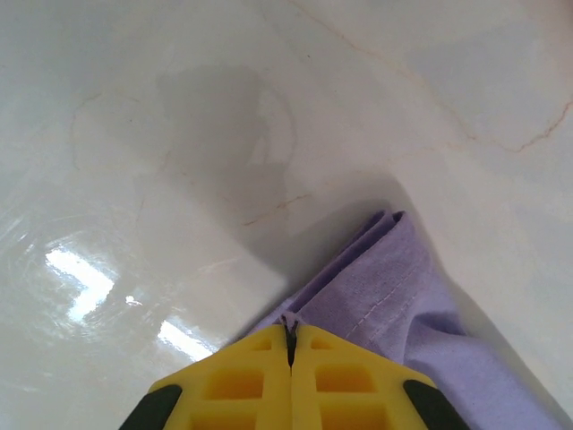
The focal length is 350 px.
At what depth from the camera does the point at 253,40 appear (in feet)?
0.350

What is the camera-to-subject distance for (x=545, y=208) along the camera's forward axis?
5.73 inches

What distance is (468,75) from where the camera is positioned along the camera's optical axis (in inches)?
4.83

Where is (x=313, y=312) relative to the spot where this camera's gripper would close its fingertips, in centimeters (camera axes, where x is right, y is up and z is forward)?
(0.8, 0.1, 2.9)

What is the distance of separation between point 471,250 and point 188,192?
4.50 inches

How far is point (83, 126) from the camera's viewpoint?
0.104 metres

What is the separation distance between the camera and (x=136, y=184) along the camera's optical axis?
0.368ft

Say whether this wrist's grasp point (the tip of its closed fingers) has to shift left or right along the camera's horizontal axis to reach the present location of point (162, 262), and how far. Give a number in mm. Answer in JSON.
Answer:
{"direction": "left", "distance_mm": 44}

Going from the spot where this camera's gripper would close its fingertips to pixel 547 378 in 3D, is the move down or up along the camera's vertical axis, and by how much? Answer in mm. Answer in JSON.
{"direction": "down", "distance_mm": 48}

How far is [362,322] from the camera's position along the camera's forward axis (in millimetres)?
123

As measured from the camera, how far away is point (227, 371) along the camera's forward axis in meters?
0.071

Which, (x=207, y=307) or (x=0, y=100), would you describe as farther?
(x=207, y=307)

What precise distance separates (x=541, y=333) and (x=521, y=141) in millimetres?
96

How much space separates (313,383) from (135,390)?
0.331 ft

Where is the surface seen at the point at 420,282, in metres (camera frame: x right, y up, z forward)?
(0.049, -0.025, 0.128)

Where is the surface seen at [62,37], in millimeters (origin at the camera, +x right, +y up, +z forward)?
(-63, 49, 97)

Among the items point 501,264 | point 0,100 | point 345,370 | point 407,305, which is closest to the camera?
point 345,370

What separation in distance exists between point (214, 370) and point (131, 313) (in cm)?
6.9

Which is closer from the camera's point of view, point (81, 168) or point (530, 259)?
point (81, 168)

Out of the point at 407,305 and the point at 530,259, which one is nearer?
the point at 407,305

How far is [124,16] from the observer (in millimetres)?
98

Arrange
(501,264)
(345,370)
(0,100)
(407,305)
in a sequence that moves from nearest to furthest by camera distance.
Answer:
(345,370)
(0,100)
(407,305)
(501,264)

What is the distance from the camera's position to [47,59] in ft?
0.321

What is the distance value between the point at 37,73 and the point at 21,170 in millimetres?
29

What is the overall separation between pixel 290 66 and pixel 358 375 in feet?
0.294

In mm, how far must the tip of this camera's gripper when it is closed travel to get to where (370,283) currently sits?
42

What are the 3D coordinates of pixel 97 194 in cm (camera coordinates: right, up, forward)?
(-6.0, 0.6, 11.1)
